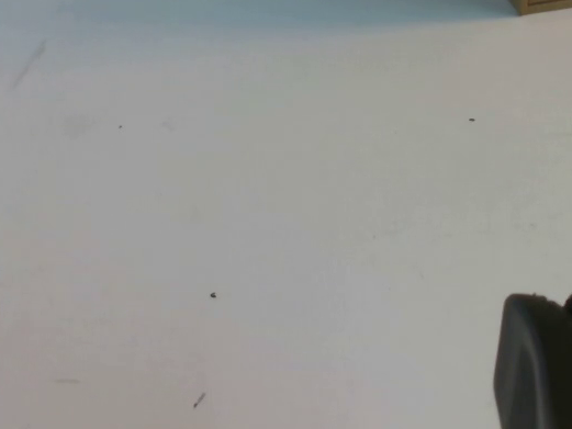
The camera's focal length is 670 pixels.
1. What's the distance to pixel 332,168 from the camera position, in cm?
29.0 cm
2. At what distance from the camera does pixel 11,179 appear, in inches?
12.5 in
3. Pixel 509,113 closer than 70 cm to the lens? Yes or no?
yes
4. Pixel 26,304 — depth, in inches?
10.2 in
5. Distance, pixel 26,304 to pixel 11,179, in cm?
8.3 cm
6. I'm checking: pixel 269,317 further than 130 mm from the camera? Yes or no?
yes
